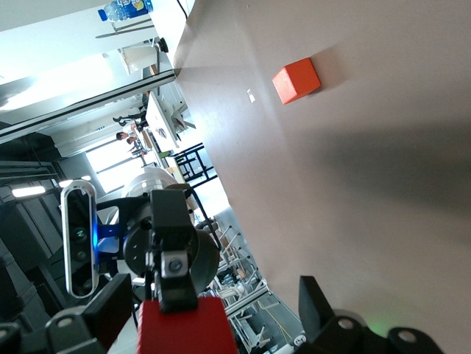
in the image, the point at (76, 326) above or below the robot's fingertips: Below
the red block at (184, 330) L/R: Left
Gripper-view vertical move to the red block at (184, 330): Down
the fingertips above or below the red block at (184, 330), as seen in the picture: Above
